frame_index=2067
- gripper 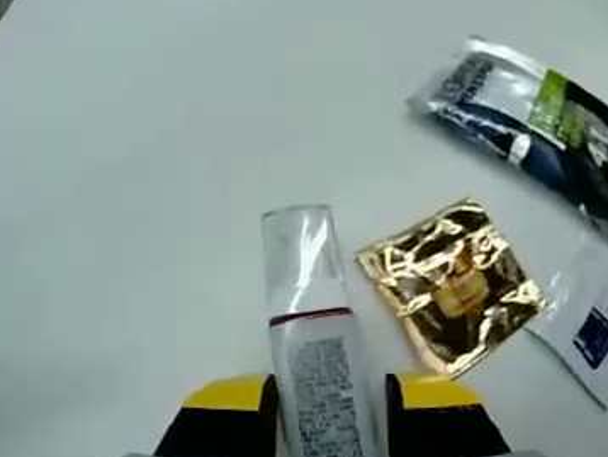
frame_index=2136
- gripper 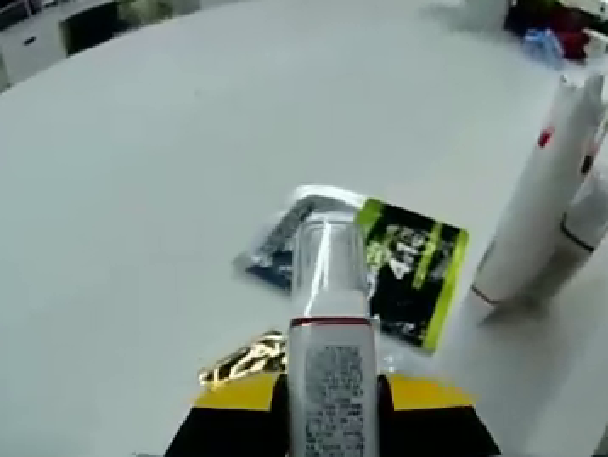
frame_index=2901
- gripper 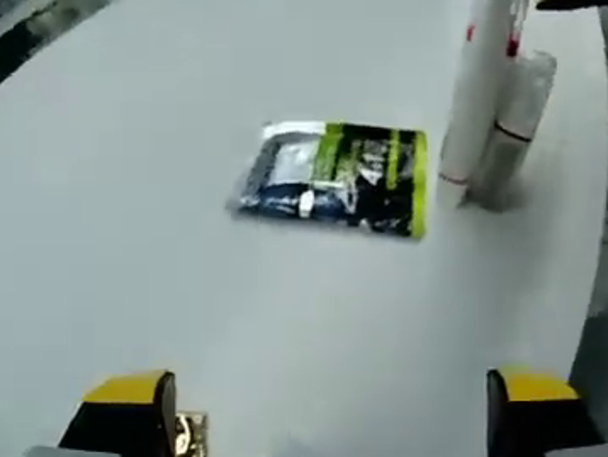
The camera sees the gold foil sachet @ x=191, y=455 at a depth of 190 mm.
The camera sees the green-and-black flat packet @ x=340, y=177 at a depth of 299 mm.
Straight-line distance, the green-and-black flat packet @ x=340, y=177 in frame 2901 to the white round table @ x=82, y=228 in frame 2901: 253 mm.
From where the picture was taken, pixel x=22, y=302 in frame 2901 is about 265 mm away.
